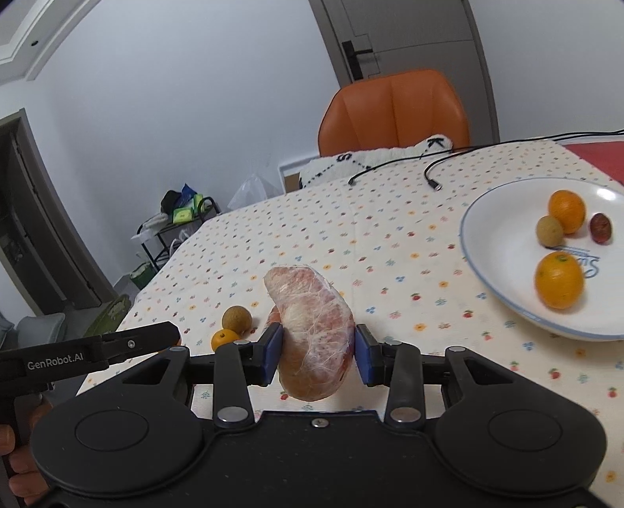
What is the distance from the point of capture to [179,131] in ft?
5.496

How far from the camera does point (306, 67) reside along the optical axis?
1408 millimetres

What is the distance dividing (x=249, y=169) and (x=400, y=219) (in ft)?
5.288

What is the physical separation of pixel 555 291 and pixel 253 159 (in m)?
1.793

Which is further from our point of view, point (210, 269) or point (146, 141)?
point (146, 141)

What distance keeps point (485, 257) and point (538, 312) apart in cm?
6.0

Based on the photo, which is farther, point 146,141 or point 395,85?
point 146,141

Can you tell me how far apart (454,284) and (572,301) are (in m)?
0.100

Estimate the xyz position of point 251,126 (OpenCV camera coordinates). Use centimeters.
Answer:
(-36.5, -76.2, 163.3)

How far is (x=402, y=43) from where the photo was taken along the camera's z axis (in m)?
1.253

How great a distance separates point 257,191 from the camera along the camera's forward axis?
1.608 m

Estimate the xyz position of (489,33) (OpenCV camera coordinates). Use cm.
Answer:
(91.8, -117.1, 100.6)

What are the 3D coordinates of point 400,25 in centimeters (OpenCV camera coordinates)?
(46.9, -124.2, 119.1)

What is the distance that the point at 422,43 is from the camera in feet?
4.037

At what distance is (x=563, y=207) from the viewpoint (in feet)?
0.606

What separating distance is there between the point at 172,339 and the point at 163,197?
2090 mm

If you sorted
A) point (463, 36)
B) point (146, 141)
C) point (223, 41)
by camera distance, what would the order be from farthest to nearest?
point (146, 141), point (223, 41), point (463, 36)

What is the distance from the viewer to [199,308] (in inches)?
12.38

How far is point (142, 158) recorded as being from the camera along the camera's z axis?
70.57 inches

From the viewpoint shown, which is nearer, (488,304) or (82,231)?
(488,304)

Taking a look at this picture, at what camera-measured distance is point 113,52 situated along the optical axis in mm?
1349

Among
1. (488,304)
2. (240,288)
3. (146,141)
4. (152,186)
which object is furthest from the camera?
(152,186)

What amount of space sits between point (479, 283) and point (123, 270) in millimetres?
2931
